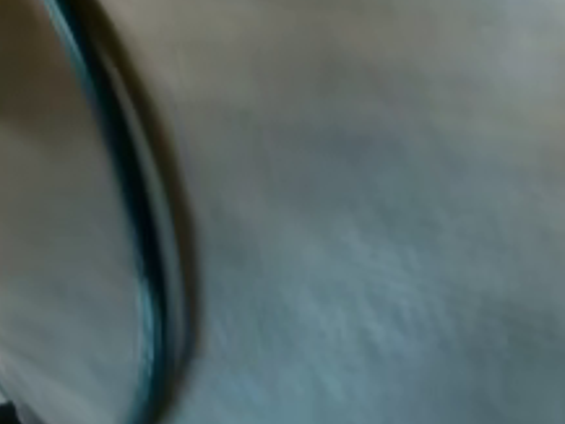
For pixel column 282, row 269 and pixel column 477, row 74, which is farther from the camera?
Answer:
Pixel column 282, row 269.
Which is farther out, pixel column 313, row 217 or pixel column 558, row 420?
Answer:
Pixel column 313, row 217.
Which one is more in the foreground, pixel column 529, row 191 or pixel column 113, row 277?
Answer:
Pixel column 529, row 191.
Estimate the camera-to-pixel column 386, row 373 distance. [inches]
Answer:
5.0 in.
